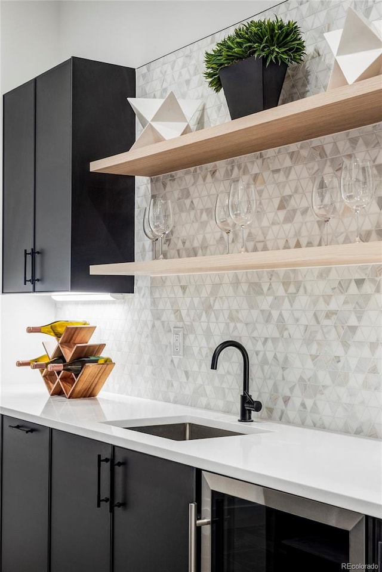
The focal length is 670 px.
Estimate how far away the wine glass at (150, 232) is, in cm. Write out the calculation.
Edge pixels: (147, 206), (154, 259)
Real size ≈ 20.3 cm
Apparent size = sqrt((154 - 147)^2 + (259 - 206)^2) = 53 px
Distance = focal length * real size / apparent size = 670 * 20.3 / 53 = 256.6 cm
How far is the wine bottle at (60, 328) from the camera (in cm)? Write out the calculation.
Edge pixels: (28, 333), (86, 321)
Real size ≈ 28.2 cm
Apparent size = sqrt((86 - 28)^2 + (333 - 321)^2) = 59 px
Distance = focal length * real size / apparent size = 670 * 28.2 / 59 = 320.2 cm
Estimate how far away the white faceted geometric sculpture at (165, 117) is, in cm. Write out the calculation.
Edge pixels: (135, 116), (203, 106)
Real size ≈ 26.1 cm
Apparent size = sqrt((203 - 135)^2 + (116 - 106)^2) = 69 px
Distance = focal length * real size / apparent size = 670 * 26.1 / 69 = 253.4 cm
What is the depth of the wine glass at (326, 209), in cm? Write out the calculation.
Edge pixels: (326, 174), (326, 245)
Real size ≈ 20.9 cm
Apparent size = 245 - 174 = 71 px
Distance = focal length * real size / apparent size = 670 * 20.9 / 71 = 197.2 cm
